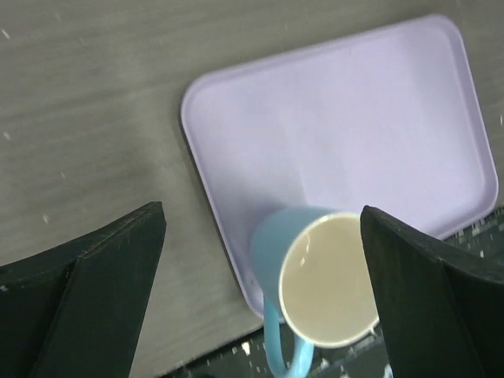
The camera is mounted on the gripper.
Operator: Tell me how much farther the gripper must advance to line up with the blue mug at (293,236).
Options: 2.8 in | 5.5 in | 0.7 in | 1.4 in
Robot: 0.7 in
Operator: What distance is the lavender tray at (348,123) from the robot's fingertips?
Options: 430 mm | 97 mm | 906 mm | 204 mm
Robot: 204 mm
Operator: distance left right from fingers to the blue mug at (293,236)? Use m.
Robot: 0.018 m to the right.
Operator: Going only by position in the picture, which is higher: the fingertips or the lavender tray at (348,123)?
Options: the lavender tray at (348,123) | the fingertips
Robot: the lavender tray at (348,123)
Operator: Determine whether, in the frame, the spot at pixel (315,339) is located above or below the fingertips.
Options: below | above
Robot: below
